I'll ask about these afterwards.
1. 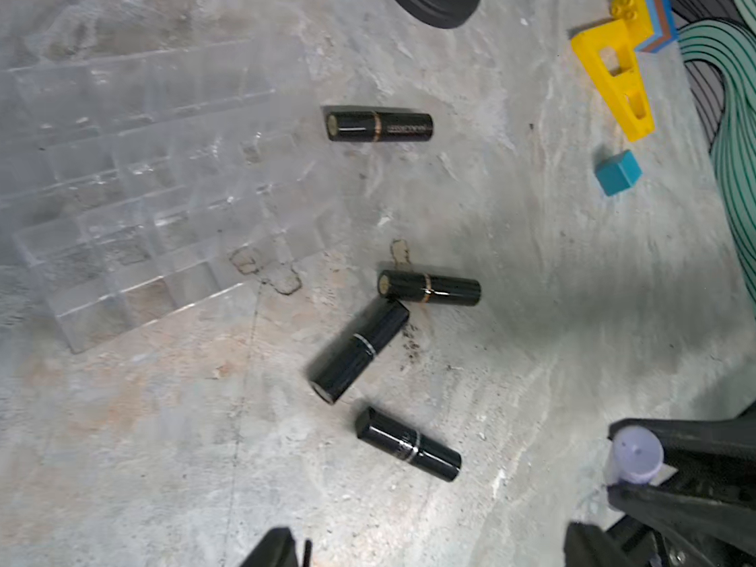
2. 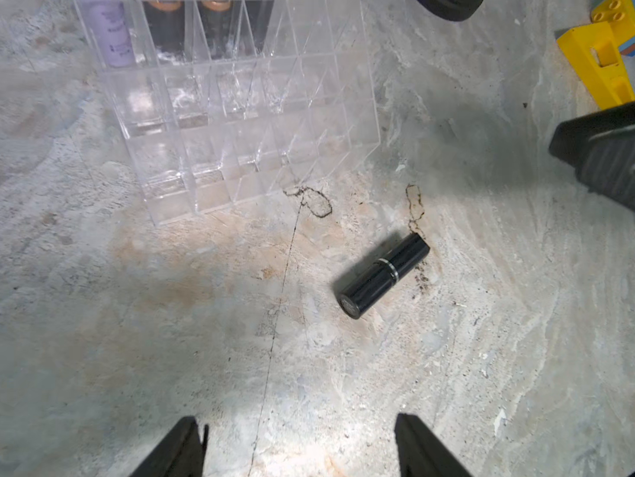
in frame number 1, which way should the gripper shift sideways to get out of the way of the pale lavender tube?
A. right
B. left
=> B
